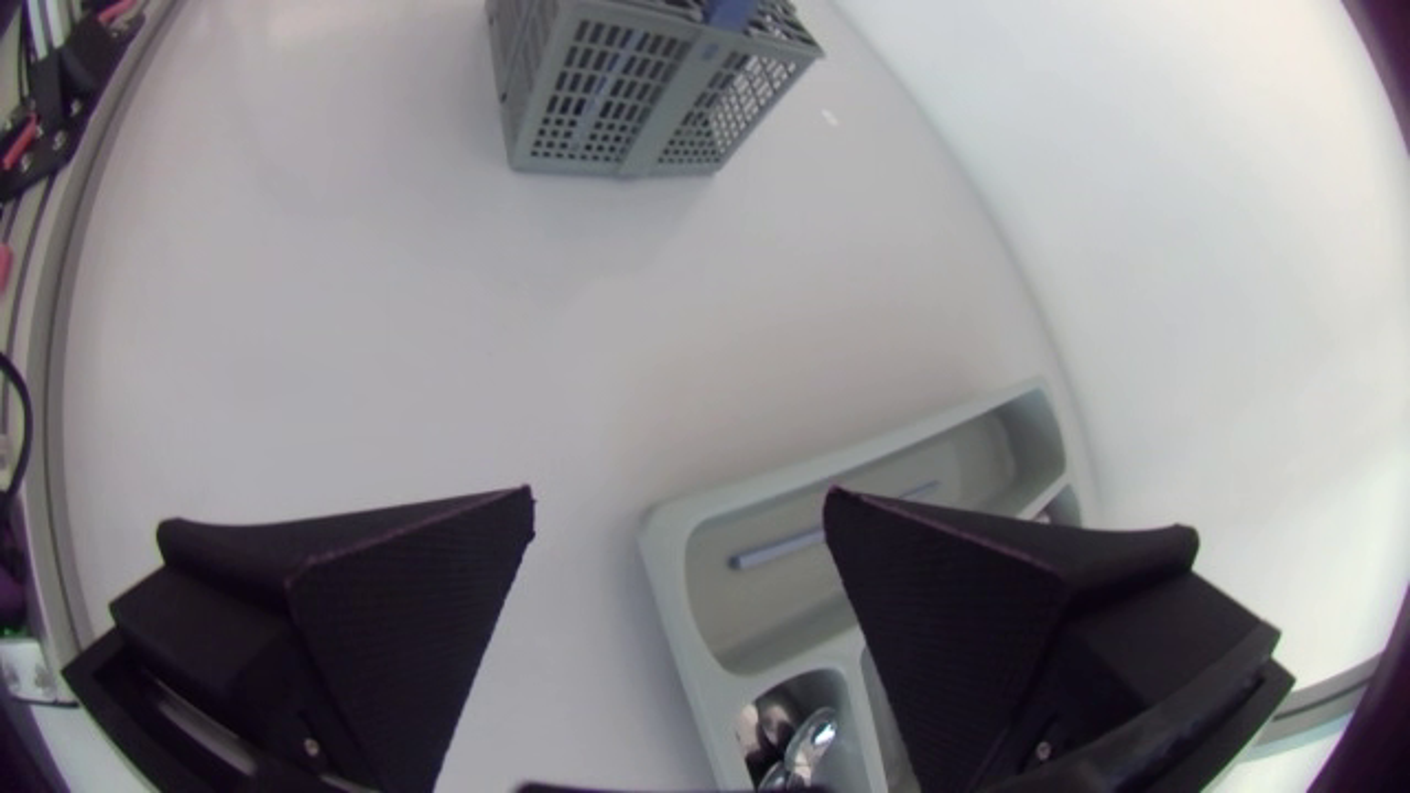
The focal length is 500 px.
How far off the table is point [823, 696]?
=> 1.0 inches.
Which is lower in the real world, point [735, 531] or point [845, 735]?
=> Point [735, 531].
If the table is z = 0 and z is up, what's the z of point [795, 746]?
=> 0.9 inches.
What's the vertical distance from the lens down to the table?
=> 8.4 inches.
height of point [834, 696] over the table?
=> 1.2 inches.
